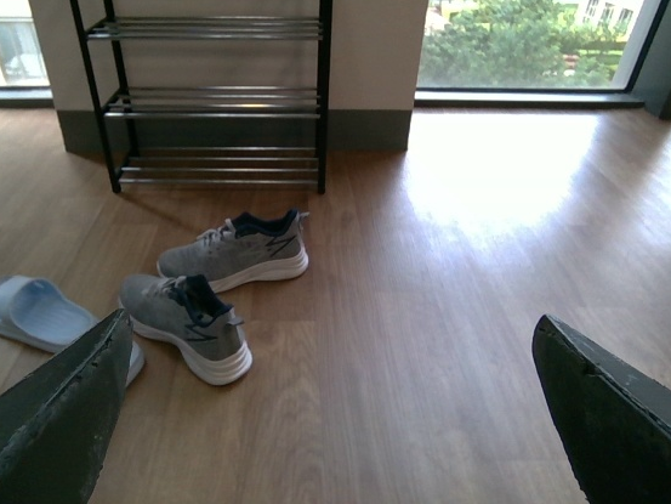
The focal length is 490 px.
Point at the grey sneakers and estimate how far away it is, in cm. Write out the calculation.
Pixel: (237, 255)
Opposite edges: (158, 267), (302, 238)
Apparent size = √((302 − 158)² + (267 − 238)²) = 147 px
Real size ≈ 24.9 cm
Distance = focal length × real size / apparent size = 490 × 24.9 / 147 = 83.0 cm
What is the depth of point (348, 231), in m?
1.003
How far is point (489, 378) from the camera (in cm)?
69.9
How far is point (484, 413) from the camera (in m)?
0.652
